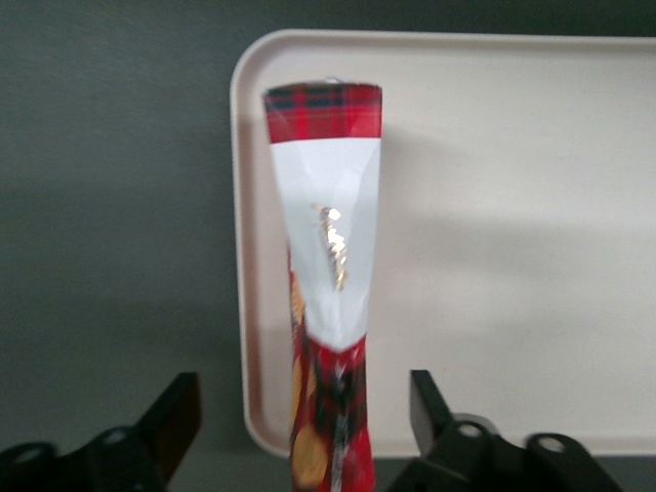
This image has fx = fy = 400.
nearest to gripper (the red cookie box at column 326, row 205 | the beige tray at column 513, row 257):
the red cookie box
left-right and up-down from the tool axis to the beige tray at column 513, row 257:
right: 132 mm; up: 32 mm
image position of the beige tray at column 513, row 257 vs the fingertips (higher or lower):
higher
